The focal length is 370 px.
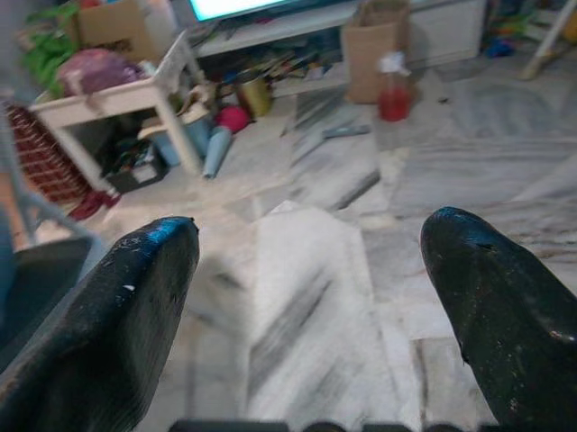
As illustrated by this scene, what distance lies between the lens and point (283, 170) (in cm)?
133.6

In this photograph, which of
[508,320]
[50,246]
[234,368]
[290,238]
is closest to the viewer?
[508,320]

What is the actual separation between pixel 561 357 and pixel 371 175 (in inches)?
46.50

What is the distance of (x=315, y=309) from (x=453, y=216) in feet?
2.842

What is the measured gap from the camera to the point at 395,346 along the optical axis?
32.19 inches

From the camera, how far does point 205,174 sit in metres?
1.390

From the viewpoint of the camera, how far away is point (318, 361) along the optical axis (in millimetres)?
834

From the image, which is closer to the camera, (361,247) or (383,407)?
(383,407)

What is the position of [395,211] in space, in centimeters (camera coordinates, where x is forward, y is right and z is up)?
(108.1, 30.8, 1.4)

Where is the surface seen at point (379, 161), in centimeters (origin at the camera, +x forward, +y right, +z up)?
(124.9, 30.0, 18.4)

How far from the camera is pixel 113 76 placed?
1175mm

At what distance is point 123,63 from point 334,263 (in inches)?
37.03

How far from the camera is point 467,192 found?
3.493 feet

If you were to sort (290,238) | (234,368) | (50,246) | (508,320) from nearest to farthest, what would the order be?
(508,320) → (50,246) → (234,368) → (290,238)

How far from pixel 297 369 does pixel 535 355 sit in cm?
83.7

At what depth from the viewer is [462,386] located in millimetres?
735

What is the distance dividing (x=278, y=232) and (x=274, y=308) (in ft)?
0.848

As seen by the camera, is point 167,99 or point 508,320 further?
point 167,99

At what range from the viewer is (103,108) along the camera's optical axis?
1231 millimetres

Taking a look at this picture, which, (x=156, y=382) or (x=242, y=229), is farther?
(x=242, y=229)

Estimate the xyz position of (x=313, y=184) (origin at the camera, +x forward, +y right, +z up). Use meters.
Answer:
(1.249, 0.077, 0.107)

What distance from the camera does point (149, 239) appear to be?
76 millimetres

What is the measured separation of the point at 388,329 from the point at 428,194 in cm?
44.8
